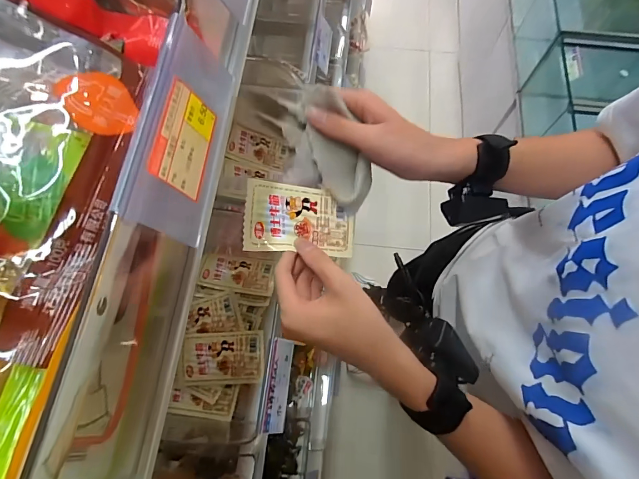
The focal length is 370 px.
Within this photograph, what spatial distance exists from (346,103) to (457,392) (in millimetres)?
287

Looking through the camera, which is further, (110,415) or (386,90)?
(386,90)

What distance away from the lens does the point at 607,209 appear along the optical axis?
29.4 cm

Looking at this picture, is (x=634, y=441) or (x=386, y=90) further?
(x=386, y=90)

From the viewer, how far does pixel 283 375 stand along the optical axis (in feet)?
1.453

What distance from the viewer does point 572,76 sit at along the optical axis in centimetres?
100.0

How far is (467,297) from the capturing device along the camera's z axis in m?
0.438

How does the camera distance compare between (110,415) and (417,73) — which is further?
(417,73)

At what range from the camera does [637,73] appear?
110.4 cm

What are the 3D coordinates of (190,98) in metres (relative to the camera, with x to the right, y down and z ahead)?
(-0.061, -0.067, 0.174)

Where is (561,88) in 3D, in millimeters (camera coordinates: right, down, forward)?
(754, -470, 1150)

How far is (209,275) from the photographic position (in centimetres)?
53.3

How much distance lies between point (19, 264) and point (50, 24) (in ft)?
0.372

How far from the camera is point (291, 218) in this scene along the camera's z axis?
1.199 feet

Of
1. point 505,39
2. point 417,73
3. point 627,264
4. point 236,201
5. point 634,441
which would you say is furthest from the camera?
point 417,73

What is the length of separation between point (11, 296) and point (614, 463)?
328 millimetres

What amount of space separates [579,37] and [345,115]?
1.034 meters

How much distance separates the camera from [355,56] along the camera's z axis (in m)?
1.454

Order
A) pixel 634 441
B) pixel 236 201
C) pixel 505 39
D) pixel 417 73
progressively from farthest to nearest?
pixel 417 73 > pixel 505 39 > pixel 236 201 > pixel 634 441

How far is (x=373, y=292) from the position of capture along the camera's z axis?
1.462 metres

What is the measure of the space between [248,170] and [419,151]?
31.6 cm

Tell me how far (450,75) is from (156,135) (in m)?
2.146

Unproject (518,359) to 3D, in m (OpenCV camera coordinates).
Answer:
(0.187, 0.113, 0.347)
